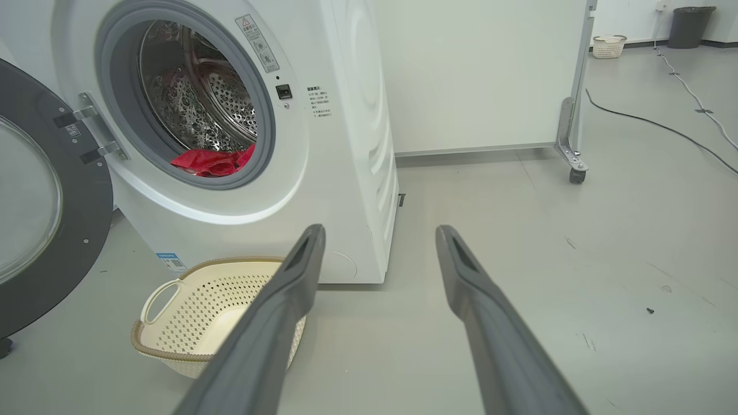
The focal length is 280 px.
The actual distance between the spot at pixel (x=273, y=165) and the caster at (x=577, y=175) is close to 95.2 centimeters.
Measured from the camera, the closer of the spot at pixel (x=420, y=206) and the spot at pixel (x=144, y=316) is the spot at pixel (x=144, y=316).
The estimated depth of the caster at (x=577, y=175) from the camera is 91.2 centimeters.
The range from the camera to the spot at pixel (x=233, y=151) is 65.7 centimeters.
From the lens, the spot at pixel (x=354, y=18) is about 53.2 centimeters away.
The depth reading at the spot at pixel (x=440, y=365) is 53.8 centimeters.
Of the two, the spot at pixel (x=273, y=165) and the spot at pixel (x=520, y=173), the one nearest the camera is the spot at pixel (x=273, y=165).
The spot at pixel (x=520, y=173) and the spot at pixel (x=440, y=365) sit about 81.1 centimeters from each other.
